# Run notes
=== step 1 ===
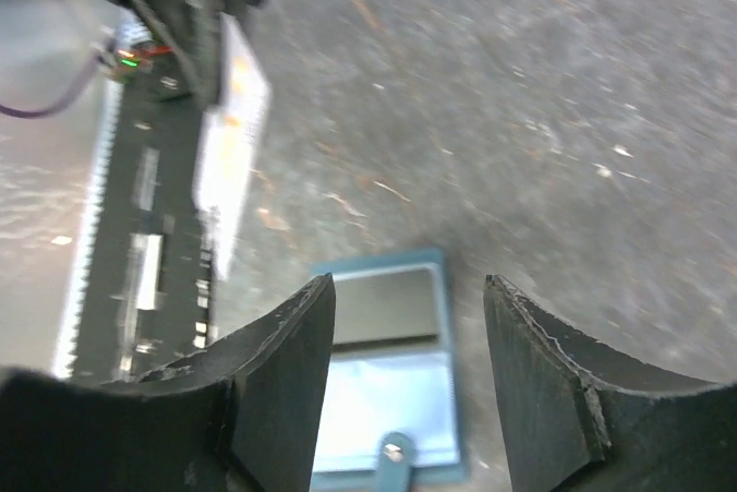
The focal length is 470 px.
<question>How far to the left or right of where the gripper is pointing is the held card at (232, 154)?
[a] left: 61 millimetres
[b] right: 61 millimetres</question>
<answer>a</answer>
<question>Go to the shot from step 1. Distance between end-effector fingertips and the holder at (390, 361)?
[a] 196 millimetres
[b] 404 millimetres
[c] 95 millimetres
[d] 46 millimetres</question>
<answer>a</answer>
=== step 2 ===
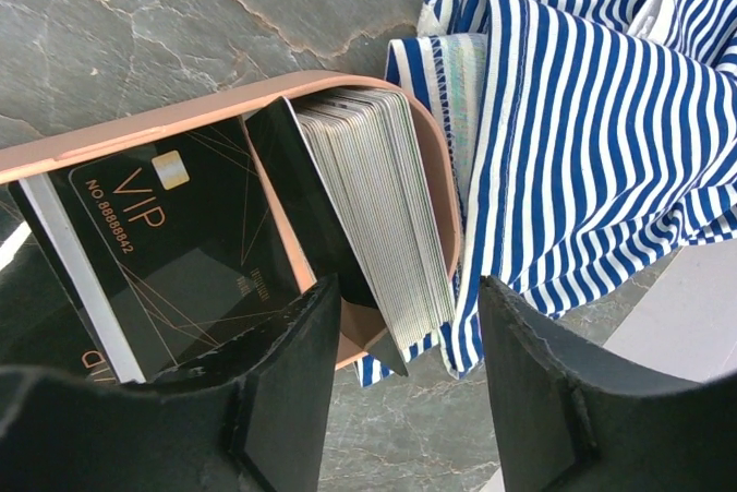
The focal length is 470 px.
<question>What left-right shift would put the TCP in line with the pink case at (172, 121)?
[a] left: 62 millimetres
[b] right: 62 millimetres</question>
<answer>a</answer>
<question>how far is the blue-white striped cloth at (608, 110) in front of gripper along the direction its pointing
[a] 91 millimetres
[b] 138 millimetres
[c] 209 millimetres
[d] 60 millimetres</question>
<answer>a</answer>
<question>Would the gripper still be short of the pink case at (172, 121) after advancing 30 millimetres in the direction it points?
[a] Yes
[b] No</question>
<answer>b</answer>
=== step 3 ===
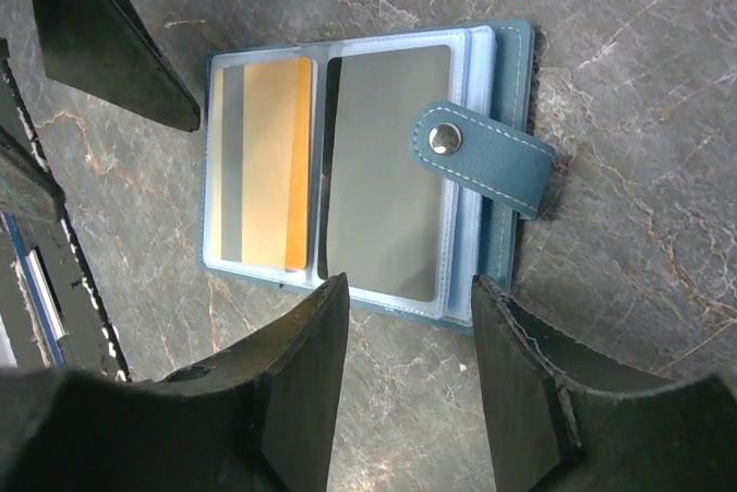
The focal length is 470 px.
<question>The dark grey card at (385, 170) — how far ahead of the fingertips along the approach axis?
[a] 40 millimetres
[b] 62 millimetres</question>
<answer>a</answer>
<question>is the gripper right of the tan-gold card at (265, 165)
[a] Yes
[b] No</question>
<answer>a</answer>
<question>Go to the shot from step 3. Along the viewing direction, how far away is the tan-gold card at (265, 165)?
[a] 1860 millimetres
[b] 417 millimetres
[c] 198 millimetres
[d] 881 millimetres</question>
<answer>c</answer>
